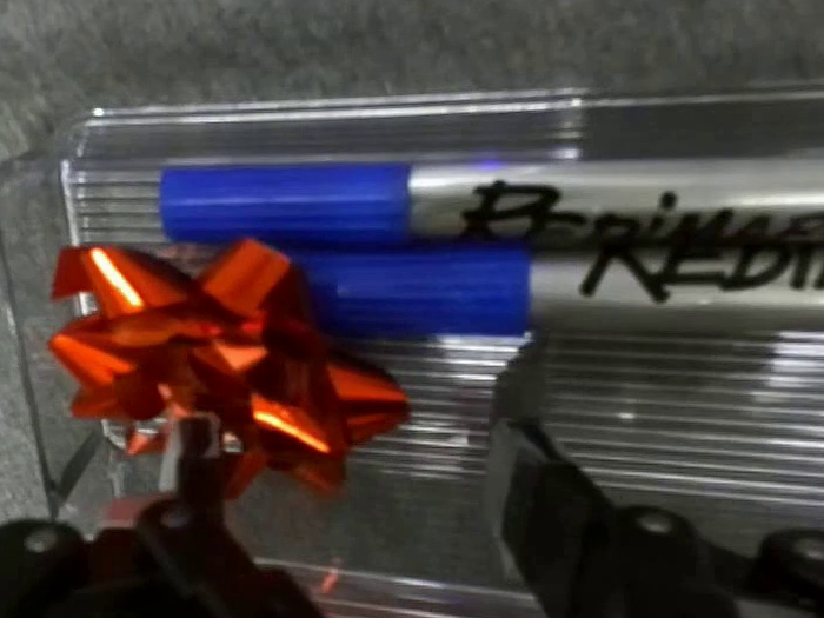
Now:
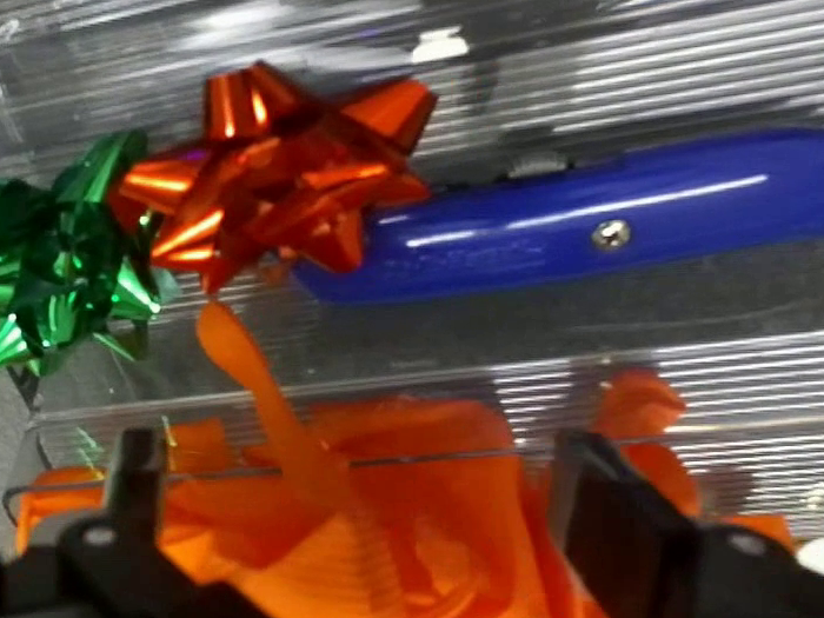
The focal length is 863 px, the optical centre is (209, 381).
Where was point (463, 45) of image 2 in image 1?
out of view
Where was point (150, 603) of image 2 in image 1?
on the gripper
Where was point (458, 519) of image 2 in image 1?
out of view
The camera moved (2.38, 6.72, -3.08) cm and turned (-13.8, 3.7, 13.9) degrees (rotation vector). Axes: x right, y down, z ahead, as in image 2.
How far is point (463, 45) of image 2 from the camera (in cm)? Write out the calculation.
Same point in image 1: out of view, so can't triangulate
Depth ≈ 20.8 cm
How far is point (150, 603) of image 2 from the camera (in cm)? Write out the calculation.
Same point in image 1: it moves with the camera, so can't triangulate
Depth ≈ 9.8 cm
